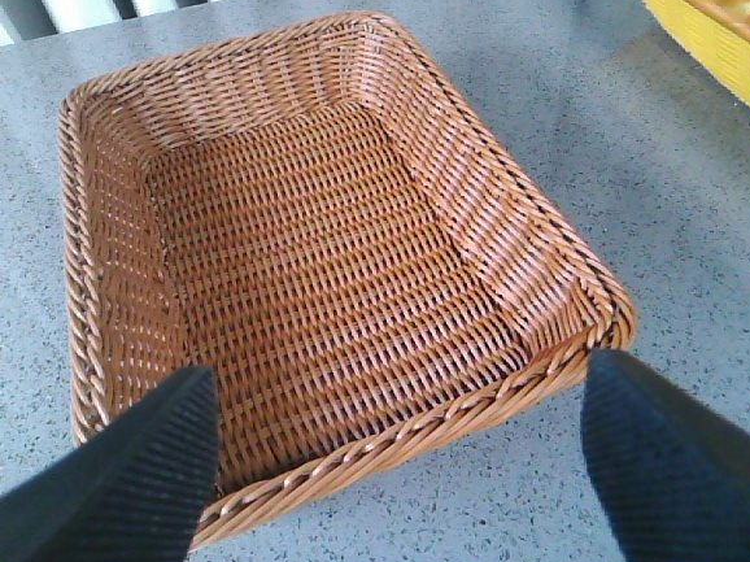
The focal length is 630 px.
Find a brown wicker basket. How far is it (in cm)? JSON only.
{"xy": [312, 252], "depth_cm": 39.4}
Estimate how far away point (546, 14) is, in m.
0.603
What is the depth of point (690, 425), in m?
0.083
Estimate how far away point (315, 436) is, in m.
0.311
